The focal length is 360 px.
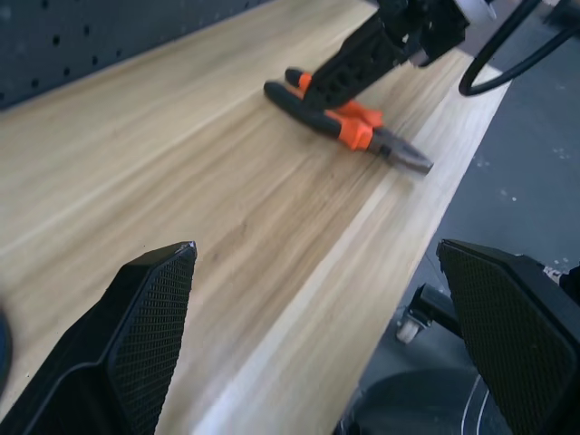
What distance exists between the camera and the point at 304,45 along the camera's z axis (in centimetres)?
38.0

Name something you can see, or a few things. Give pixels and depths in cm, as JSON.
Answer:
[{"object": "pliers", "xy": [349, 119], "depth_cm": 29.2}]

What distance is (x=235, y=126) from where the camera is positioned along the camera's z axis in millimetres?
284

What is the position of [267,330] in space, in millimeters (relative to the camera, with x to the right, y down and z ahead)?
(-12, 60, 195)

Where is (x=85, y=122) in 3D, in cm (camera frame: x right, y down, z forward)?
(-14.6, -7.0, 25.3)

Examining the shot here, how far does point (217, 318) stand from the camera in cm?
19.3

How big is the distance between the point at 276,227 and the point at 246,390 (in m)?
0.100

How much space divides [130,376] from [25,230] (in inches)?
7.16

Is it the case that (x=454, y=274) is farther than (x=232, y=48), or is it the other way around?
(x=232, y=48)

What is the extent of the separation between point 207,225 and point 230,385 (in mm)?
95

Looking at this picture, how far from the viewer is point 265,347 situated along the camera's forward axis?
18.9 cm

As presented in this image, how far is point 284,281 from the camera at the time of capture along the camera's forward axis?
0.703ft

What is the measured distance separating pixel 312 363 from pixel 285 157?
0.496 feet

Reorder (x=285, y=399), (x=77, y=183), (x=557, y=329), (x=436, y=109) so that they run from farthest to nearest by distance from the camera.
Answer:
(x=436, y=109), (x=77, y=183), (x=285, y=399), (x=557, y=329)

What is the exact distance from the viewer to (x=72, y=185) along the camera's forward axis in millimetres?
221

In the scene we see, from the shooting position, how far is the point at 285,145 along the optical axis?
0.282 meters

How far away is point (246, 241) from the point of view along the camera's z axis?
224 millimetres

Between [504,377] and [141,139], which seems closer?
[504,377]
